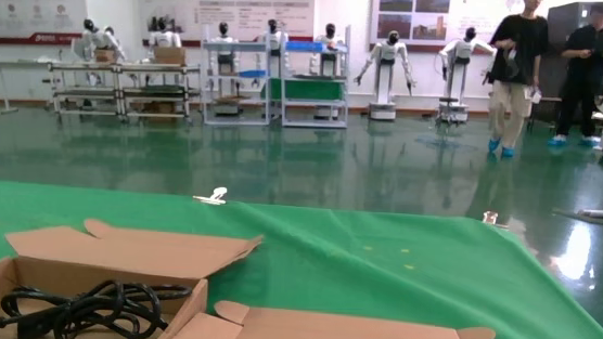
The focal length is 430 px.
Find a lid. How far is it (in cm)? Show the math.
Position in the image: (174, 255)
Edges: (7, 235), (238, 259)
Apparent span = sqrt((238 - 7)^2 + (259 - 235)^2) = 232 px
True span ≈ 30.7 cm
Distance from the camera = focal length * true span / apparent span = 430 * 30.7 / 232 = 56.9 cm
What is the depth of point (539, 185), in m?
3.381
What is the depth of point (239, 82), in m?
5.307
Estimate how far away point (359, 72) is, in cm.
573.8
